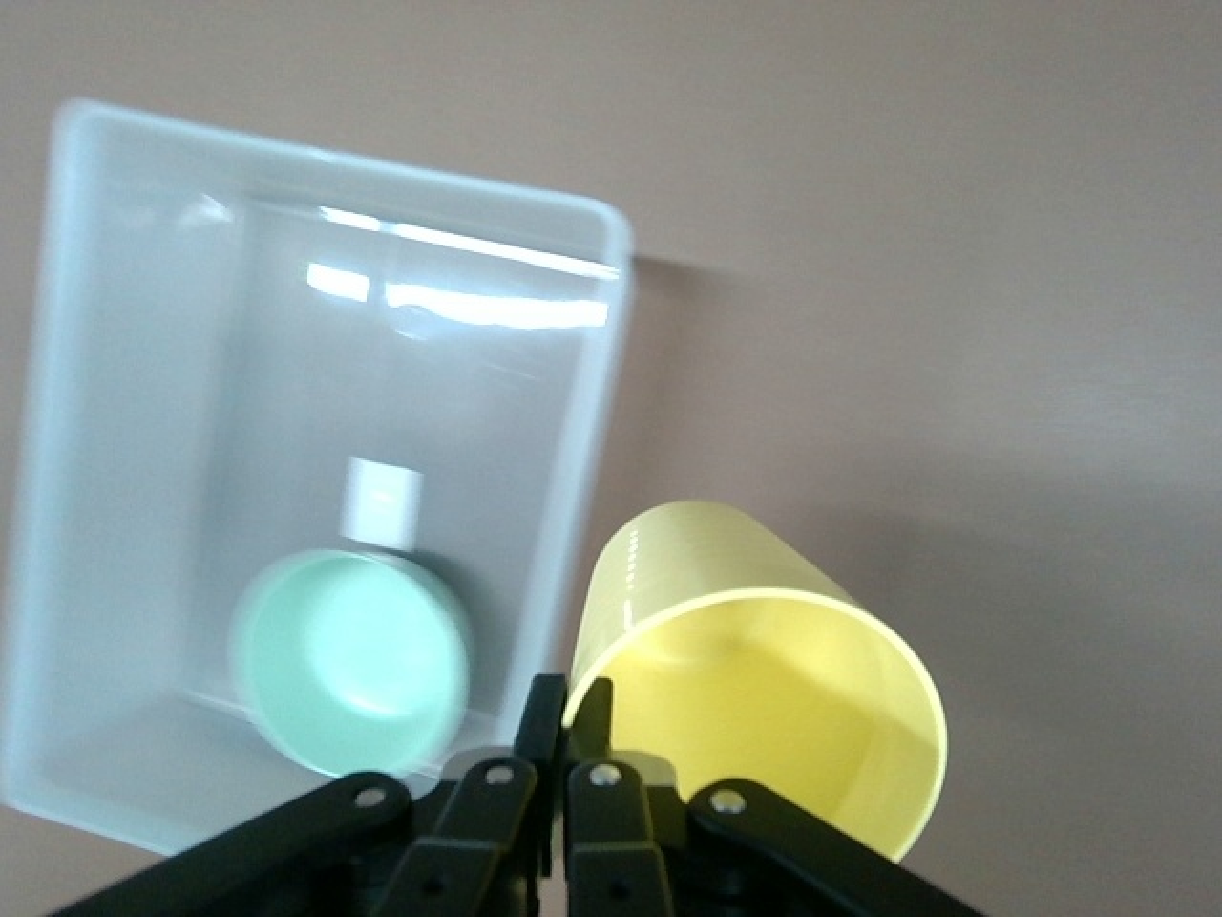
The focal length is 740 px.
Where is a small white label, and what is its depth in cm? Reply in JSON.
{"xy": [382, 501], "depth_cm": 41.0}
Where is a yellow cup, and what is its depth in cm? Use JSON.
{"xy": [764, 688], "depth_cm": 21.1}
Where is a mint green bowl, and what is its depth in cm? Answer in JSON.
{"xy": [354, 660], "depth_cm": 41.9}
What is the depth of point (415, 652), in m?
0.414
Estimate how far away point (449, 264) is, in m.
0.388
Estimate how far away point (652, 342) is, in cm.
37.9
